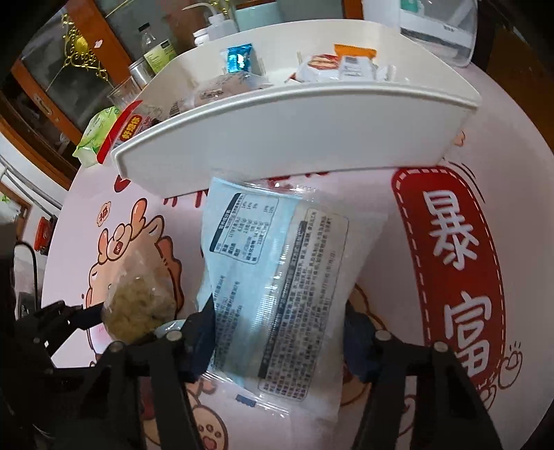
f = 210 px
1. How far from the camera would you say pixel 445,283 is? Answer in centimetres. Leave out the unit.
11.4
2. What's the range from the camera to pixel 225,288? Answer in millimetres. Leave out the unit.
115
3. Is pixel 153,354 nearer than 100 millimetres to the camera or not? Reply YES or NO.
YES
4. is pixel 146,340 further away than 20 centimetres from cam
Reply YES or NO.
NO
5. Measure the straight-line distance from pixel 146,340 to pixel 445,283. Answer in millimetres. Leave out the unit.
217
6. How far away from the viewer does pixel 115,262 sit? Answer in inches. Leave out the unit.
7.2
